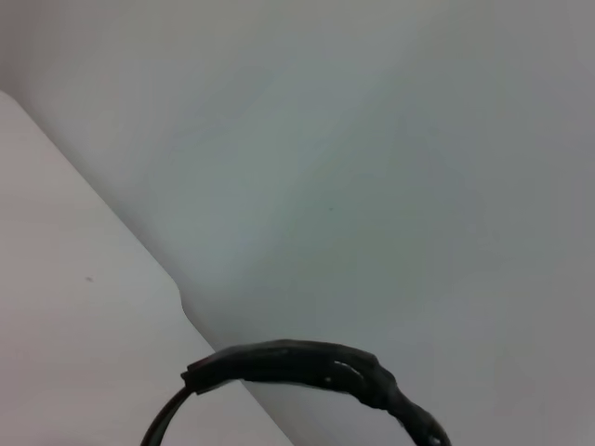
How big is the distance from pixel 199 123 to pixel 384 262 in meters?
0.243

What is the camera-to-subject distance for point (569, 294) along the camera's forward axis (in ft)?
1.291

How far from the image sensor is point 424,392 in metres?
0.439

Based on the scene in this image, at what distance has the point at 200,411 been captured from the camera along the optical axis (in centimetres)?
41.0

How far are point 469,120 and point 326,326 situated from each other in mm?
205

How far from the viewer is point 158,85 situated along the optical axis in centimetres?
60.0

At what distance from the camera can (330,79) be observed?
49.7 cm

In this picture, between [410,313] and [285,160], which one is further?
[285,160]

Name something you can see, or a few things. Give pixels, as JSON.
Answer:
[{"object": "handle", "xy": [308, 363]}]

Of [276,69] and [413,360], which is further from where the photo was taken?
[276,69]

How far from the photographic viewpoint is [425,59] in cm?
45.4

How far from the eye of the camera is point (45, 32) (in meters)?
0.702

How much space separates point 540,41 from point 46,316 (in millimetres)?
404

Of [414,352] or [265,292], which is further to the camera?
[265,292]

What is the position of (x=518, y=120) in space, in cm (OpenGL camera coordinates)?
(15.7, 7.6, -41.6)

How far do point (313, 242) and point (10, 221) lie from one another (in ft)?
0.842

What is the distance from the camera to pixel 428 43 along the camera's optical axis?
454 mm

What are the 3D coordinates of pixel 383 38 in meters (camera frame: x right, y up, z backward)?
(0.067, 0.156, -0.474)
